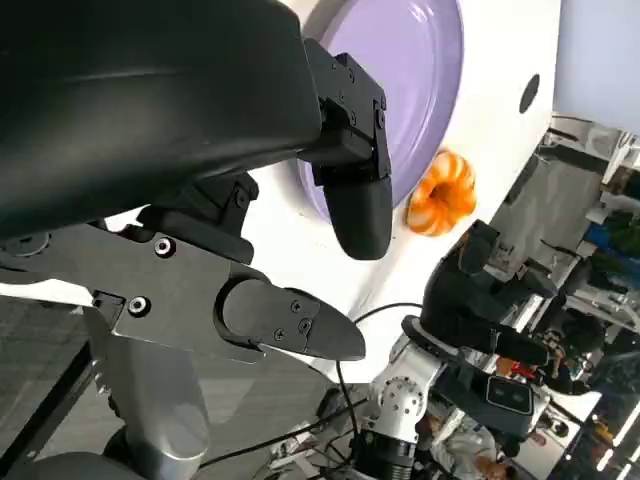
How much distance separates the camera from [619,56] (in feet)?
1.777

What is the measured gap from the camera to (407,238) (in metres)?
0.493

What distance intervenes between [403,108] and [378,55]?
2.40 inches

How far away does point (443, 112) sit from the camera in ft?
1.181

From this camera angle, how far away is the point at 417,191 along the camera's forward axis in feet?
1.358

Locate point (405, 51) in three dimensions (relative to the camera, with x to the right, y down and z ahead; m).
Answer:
(0.064, -0.153, 0.314)

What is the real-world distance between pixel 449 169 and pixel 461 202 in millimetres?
42

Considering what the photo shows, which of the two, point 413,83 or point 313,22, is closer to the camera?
point 313,22

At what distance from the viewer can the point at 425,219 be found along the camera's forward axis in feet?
1.393

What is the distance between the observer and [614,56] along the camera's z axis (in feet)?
1.791

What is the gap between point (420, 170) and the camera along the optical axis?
14.70 inches

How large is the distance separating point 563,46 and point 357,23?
1.609 ft

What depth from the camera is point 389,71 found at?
31.1 cm

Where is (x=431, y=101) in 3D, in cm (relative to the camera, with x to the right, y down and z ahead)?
(9.6, -12.8, 35.6)

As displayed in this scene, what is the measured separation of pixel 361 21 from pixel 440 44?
4.02 inches

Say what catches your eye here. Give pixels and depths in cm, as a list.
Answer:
- plate [420,89]: 34.7 cm
